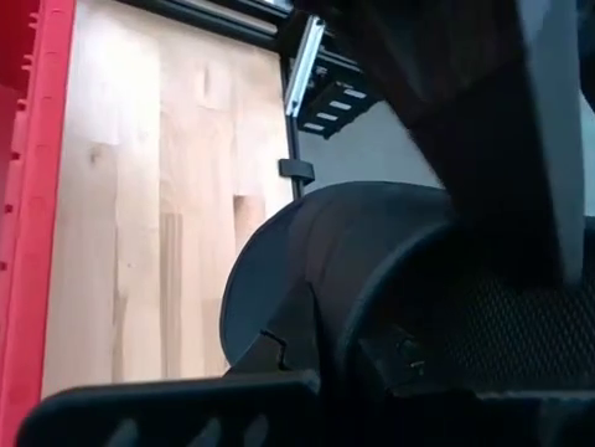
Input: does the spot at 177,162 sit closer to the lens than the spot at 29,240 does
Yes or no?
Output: no
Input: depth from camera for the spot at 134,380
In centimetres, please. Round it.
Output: The estimated depth of the spot at 134,380 from the camera is 40 cm.
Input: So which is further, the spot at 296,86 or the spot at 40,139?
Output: Comparing the spot at 40,139 and the spot at 296,86, the more distant object is the spot at 296,86.
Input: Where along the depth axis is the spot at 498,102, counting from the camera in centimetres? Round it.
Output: The spot at 498,102 lies at roughly 7 cm from the camera.
